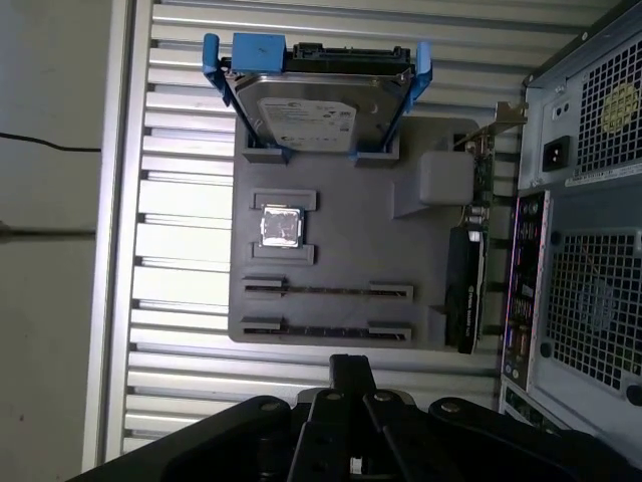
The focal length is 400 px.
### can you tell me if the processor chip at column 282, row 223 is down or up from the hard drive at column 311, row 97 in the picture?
down

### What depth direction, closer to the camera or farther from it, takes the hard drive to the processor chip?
farther

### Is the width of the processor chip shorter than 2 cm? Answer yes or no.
No

